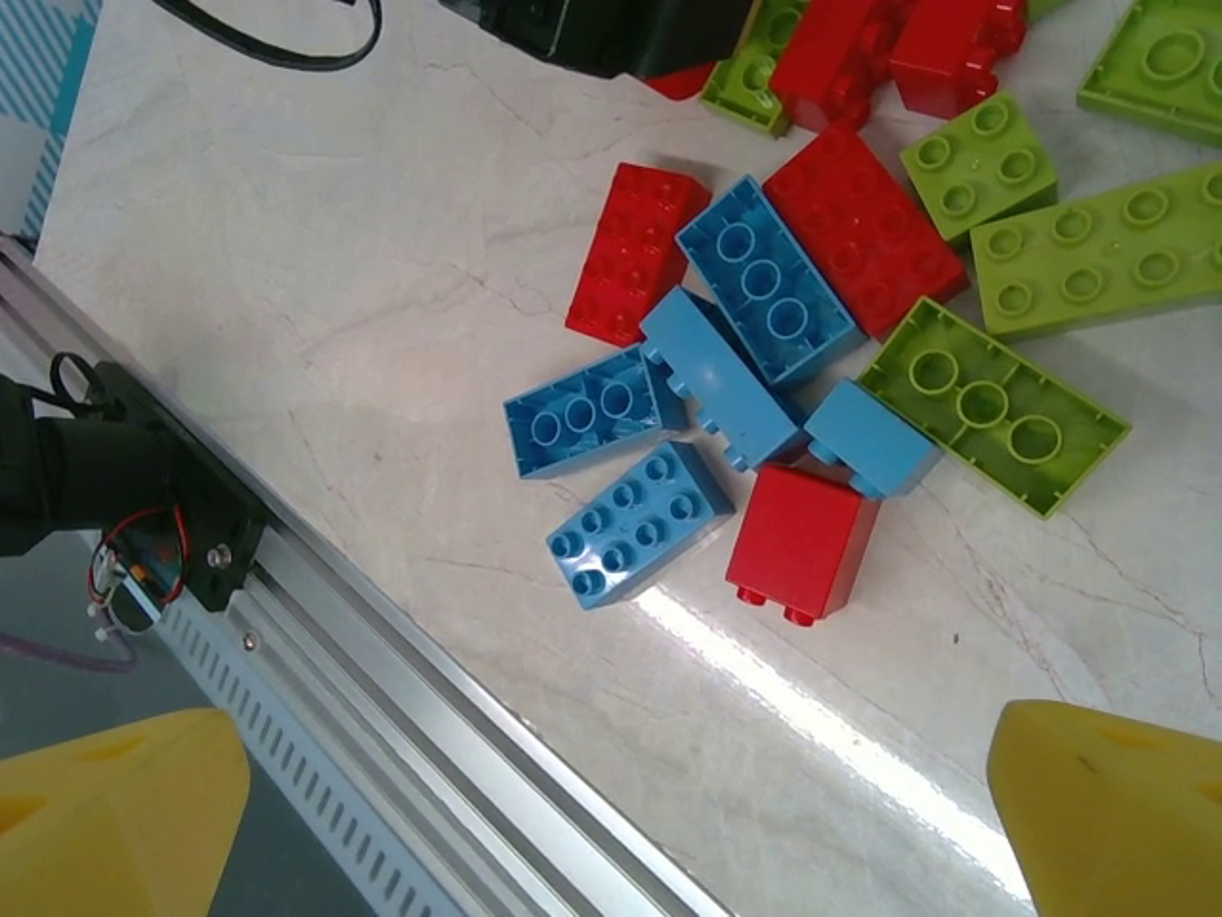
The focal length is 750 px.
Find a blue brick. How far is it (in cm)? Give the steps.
Position in the image: (640, 522)
Opposite edges: (567, 583), (709, 470)
Size in the image = √((709 - 567)² + (583 - 470)²) = 181 px
True size ≈ 6.6 cm
Distance from the camera = focal length · true size / size in the image = 750 · 6.6 / 181 = 27.3 cm
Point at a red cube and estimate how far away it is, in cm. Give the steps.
Position in the image: (802, 541)
Opposite edges: (780, 604), (821, 479)
Size in the image = √((821 - 780)² + (604 - 479)²) = 132 px
True size ≈ 3.9 cm
Distance from the camera = focal length · true size / size in the image = 750 · 3.9 / 132 = 22.2 cm
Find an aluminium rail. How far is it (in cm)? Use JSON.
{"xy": [382, 650], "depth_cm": 35.4}
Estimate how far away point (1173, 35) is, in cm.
19.6
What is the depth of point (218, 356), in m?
0.432
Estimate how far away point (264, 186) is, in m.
0.416
